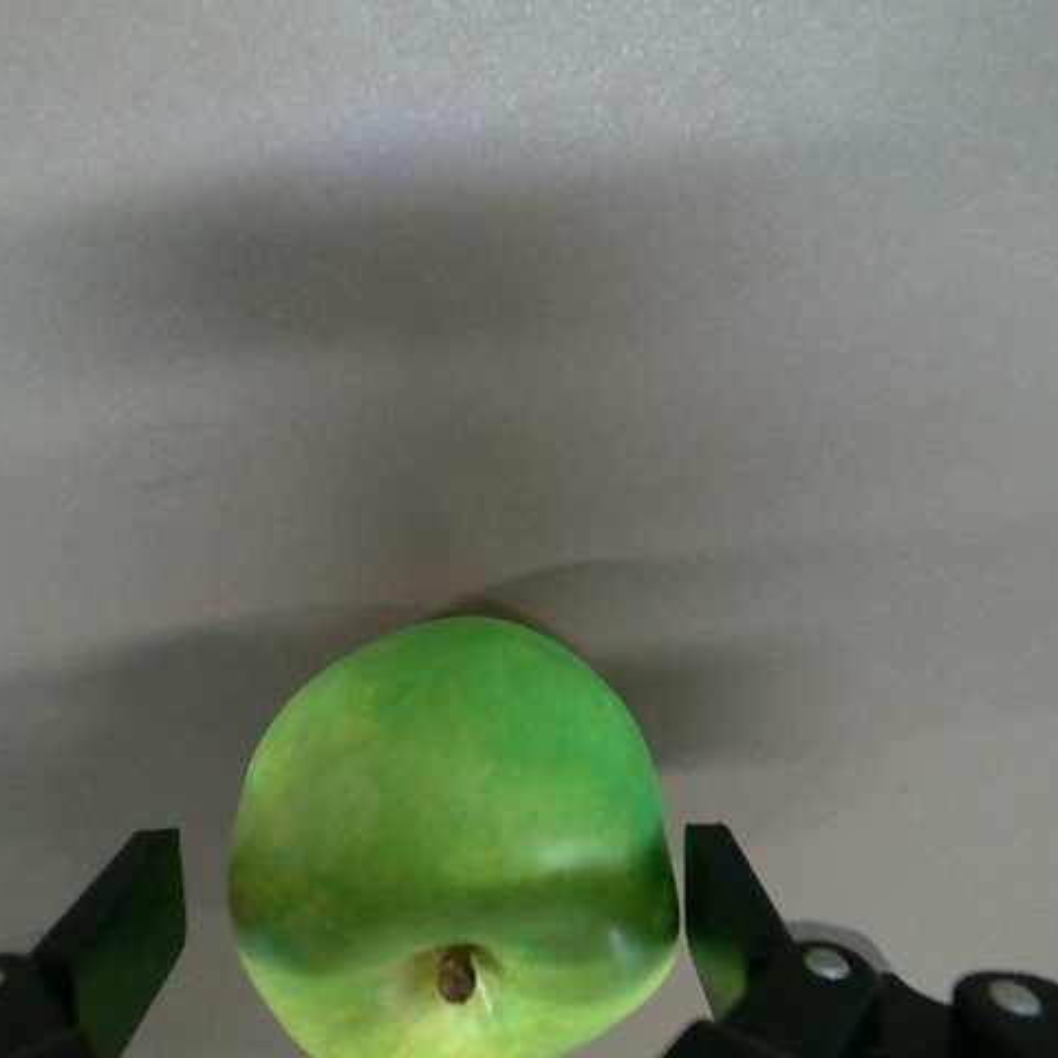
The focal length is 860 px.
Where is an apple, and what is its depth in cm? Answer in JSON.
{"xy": [452, 882], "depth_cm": 12.5}
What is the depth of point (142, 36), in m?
0.139
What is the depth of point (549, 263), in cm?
15.2
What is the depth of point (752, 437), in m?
0.163
